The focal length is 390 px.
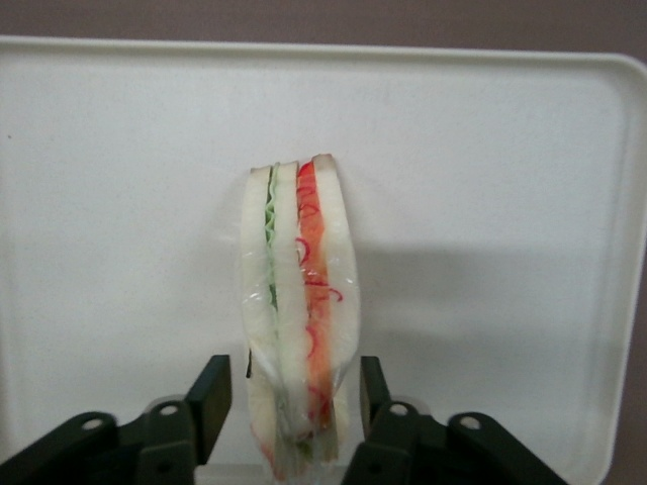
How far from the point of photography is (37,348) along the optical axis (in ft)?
0.766

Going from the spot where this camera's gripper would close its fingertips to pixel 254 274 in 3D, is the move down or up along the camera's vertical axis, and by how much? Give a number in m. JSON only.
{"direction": "up", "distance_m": 0.041}

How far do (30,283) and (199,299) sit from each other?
99 mm

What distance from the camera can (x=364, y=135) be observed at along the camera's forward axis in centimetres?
21.5

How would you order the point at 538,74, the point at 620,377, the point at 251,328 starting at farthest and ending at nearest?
the point at 620,377 > the point at 538,74 > the point at 251,328

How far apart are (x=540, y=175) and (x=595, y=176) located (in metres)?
0.032

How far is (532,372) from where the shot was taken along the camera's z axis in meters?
0.238

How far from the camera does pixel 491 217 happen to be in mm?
223

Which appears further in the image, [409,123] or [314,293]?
[409,123]

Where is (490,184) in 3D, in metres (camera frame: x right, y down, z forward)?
(0.092, -0.036, 0.220)

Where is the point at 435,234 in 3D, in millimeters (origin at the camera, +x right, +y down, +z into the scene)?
(62, -7, 224)

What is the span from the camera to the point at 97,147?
0.214 m

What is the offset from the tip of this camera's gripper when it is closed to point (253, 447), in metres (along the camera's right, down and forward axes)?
(-0.034, 0.073, 0.081)

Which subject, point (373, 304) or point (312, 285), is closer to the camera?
point (312, 285)

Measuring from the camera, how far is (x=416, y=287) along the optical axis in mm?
229

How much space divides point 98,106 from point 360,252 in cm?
16.3

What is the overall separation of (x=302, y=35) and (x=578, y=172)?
0.557 ft

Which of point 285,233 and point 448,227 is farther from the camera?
point 448,227

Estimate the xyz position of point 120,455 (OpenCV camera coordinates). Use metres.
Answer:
(-0.054, 0.055, 0.102)

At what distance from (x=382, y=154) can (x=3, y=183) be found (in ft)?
0.693

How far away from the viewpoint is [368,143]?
0.215 m

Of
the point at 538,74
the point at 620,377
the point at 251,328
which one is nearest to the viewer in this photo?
the point at 251,328

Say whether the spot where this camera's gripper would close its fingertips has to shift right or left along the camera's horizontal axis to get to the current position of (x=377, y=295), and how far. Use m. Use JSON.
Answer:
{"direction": "right", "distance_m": 0.042}

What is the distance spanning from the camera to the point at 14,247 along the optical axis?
0.732 ft

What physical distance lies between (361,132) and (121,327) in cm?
18.0

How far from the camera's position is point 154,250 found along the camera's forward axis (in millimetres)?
224

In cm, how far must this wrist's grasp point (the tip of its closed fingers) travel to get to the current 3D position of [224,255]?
9.0
